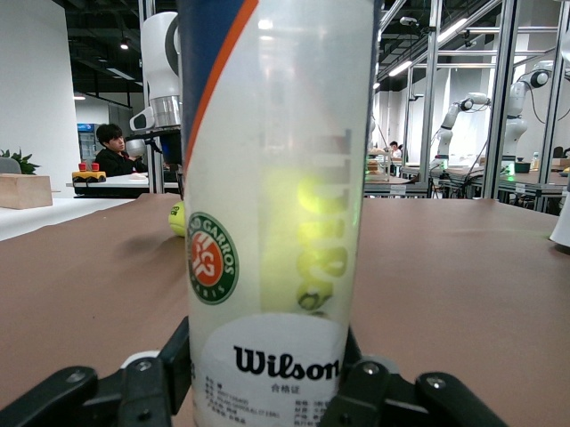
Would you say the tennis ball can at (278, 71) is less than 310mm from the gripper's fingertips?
Yes

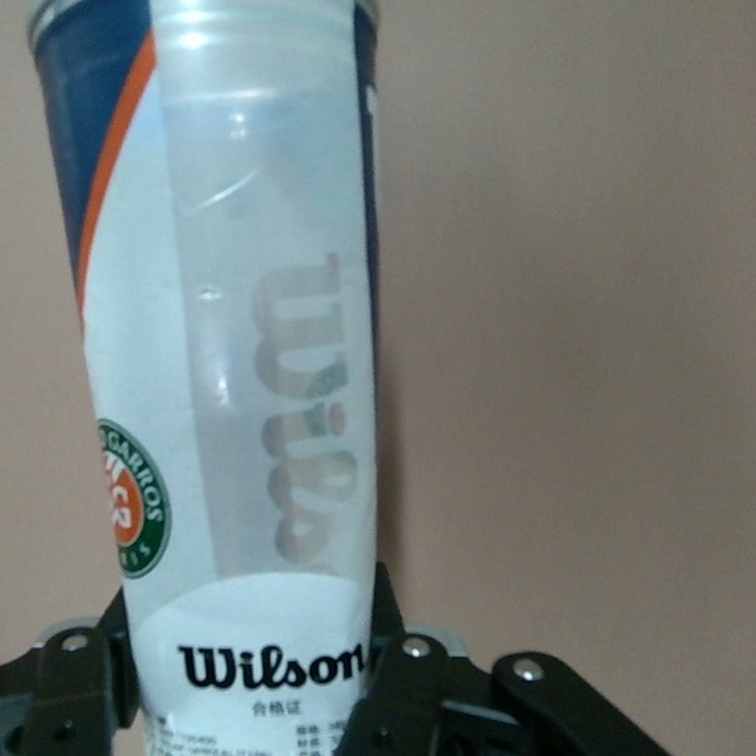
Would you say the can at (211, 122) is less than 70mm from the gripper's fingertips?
No

